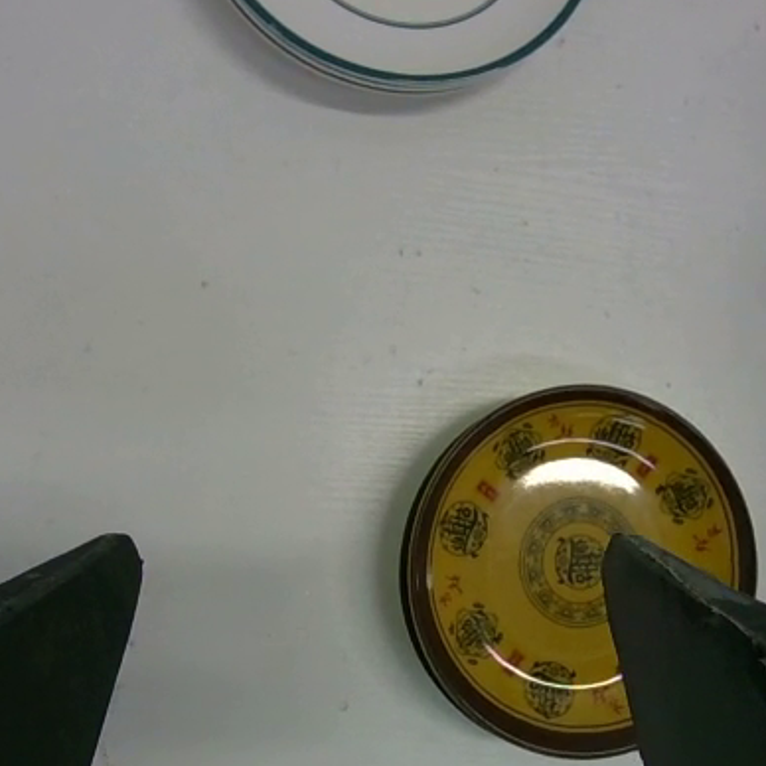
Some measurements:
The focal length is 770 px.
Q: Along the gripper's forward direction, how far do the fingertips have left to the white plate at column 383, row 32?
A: Roughly 26.4 centimeters
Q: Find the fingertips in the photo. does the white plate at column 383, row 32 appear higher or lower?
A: Higher
